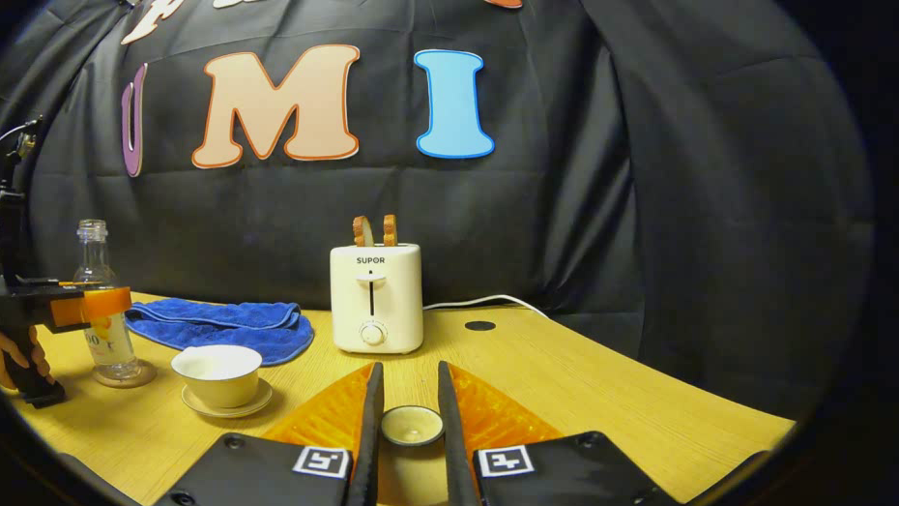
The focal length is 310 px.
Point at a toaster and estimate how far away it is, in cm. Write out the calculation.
Pixel: (377, 271)
Edge pixels: (330, 300), (421, 297)
Size in the image = √((421 - 330)² + (300 - 297)²) = 91 px
Physical size ≈ 12.9 cm
Distance = focal length · physical size / size in the image = 310 · 12.9 / 91 = 43.9 cm
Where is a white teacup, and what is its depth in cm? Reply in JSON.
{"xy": [217, 368], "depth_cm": 22.5}
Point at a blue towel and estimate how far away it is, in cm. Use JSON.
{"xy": [184, 324], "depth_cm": 40.5}
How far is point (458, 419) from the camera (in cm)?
8.9
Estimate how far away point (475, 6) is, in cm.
64.8
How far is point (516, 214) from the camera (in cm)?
64.6
